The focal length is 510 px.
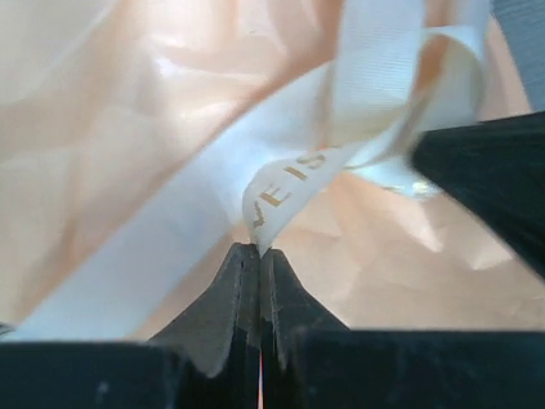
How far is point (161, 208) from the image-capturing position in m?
0.168

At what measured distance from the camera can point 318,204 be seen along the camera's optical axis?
0.607 feet

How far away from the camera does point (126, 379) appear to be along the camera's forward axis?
3.2 centimetres

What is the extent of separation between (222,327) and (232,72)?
113 millimetres

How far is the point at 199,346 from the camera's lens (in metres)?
0.077

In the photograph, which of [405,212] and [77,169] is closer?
[77,169]

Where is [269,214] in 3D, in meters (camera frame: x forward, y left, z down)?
(0.152, 0.001, 0.003)

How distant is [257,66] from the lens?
0.589 ft

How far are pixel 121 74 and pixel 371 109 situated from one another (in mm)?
84

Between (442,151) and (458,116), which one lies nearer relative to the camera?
(442,151)

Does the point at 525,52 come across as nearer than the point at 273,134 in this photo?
No

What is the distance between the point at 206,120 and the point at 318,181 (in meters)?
0.048

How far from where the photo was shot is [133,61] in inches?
6.54

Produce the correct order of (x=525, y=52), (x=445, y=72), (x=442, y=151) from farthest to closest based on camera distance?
1. (x=525, y=52)
2. (x=445, y=72)
3. (x=442, y=151)

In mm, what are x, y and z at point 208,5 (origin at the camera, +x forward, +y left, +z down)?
(169, 22, -67)

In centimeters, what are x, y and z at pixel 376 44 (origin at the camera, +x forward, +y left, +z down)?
(16.6, -3.4, -5.3)

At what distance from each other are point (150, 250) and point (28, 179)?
0.048m

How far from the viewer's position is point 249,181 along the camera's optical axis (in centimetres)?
17.2

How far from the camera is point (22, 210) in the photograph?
0.170 metres

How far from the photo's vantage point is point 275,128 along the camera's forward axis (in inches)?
6.80

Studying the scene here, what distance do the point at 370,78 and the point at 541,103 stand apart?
0.178m

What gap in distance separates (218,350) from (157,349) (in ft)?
0.142

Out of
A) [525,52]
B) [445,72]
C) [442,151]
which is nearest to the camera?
[442,151]
